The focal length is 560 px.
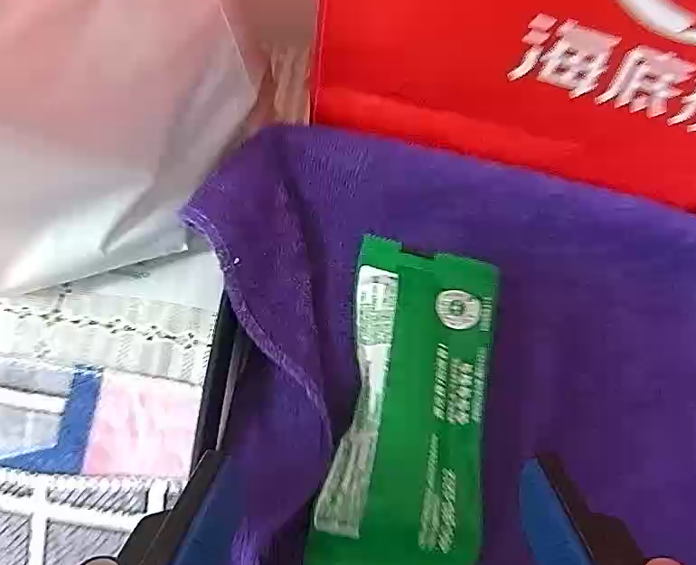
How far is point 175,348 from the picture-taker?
192 mm

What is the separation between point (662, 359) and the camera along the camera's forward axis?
0.685 feet

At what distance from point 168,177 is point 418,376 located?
0.356ft

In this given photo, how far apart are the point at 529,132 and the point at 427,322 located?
8.1 cm

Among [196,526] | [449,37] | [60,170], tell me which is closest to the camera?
[196,526]

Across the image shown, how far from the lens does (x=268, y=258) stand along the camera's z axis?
0.583ft

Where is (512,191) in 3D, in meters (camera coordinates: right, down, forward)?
(0.063, -0.036, 0.206)

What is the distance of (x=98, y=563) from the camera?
72 mm

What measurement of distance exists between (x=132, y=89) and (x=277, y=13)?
0.090m

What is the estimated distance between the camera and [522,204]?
0.209 meters

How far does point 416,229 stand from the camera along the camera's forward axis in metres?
0.212

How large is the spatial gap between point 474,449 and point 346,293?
0.072 m

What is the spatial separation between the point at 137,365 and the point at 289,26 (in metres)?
0.143

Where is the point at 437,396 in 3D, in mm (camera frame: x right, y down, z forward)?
(30, 39, 185)

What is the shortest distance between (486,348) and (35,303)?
6.77 inches

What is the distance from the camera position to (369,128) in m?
0.207

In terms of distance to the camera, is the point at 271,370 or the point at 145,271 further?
the point at 145,271

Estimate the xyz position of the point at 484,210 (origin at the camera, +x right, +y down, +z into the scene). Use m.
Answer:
(0.053, -0.028, 0.210)

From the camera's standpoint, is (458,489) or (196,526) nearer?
(196,526)

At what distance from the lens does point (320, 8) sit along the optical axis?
16.5 centimetres

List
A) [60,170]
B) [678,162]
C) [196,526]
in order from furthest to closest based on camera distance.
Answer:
1. [678,162]
2. [60,170]
3. [196,526]

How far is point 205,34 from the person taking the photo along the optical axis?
164 millimetres

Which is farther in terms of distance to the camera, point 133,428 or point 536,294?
point 536,294
